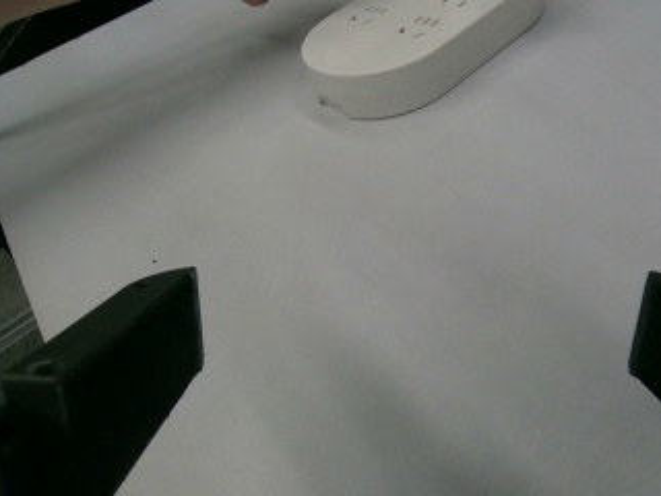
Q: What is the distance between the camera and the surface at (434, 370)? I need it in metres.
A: Around 0.158 m
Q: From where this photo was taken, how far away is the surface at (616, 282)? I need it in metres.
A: Around 0.156 m
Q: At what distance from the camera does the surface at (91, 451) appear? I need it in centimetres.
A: Around 6.5 cm
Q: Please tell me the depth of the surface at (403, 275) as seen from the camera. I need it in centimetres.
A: Around 18.7 cm
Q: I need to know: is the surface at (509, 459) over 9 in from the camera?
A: No
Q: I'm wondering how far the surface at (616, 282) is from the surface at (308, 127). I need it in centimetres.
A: Around 18.9 cm
